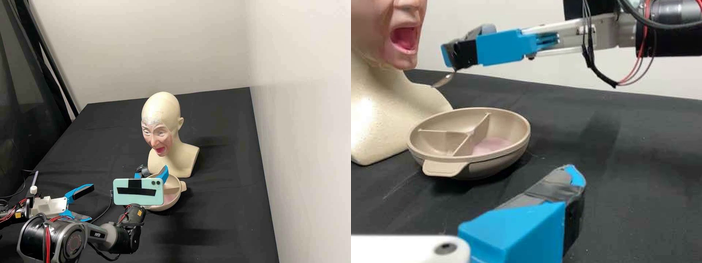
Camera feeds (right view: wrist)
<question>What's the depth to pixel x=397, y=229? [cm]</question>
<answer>Estimated at 30.2 cm.</answer>
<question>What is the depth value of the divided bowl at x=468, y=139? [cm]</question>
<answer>About 37.4 cm from the camera.</answer>
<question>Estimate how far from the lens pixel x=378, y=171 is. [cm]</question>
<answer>Its depth is about 39.9 cm.</answer>
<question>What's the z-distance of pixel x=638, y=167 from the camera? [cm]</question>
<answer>I'd say 38.9 cm.</answer>
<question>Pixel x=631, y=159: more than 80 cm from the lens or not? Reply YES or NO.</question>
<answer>NO</answer>
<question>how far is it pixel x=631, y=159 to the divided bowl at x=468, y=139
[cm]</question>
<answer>They're about 22.3 cm apart.</answer>
